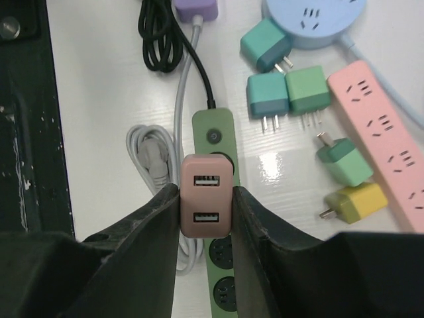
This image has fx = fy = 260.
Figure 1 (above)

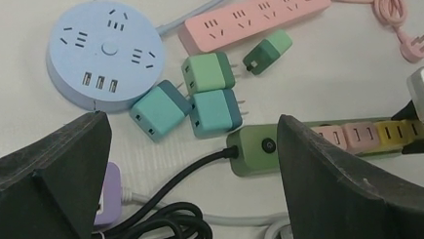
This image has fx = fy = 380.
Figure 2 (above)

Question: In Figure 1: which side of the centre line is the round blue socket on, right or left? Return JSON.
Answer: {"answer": "right"}

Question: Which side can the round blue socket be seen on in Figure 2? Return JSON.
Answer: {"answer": "left"}

